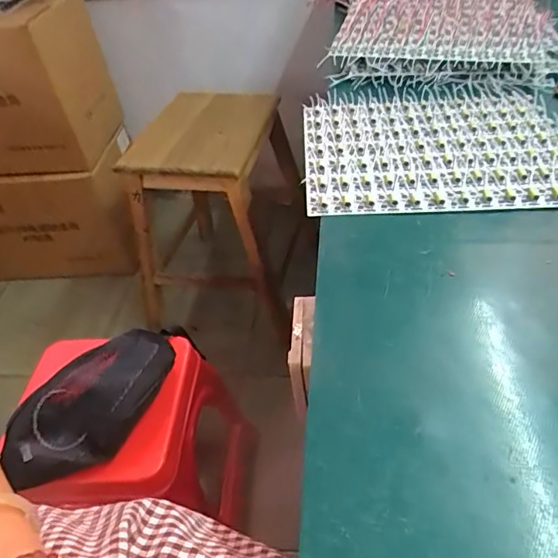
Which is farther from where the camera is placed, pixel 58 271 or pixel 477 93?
pixel 58 271

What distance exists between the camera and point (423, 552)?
0.243 m

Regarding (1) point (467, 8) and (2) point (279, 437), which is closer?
(1) point (467, 8)

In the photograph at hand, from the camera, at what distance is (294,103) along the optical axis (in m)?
1.299

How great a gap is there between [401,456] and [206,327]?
1095 millimetres

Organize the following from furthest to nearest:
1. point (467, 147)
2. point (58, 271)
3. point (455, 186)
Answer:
point (58, 271)
point (467, 147)
point (455, 186)

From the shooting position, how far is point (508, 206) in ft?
1.474

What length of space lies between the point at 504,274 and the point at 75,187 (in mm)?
1176

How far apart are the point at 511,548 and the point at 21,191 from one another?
4.524 ft

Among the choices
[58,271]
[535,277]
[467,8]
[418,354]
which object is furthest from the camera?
[58,271]

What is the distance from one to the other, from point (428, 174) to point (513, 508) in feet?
1.099

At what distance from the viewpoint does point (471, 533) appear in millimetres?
248

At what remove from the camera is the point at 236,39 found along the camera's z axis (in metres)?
1.279

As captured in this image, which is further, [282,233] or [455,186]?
[282,233]

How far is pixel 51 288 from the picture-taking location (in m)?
1.530

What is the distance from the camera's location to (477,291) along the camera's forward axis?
372mm

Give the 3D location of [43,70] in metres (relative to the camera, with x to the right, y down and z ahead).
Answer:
(-0.529, -0.469, 1.148)

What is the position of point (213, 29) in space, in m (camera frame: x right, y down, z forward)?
(-0.166, -0.639, 1.279)

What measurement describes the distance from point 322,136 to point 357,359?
32.7 centimetres

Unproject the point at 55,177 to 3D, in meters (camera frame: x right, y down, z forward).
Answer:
(-0.562, -0.254, 1.268)

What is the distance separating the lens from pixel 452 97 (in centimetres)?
62.2

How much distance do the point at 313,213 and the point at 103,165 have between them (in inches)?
39.96

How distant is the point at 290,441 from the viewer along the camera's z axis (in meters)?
1.193
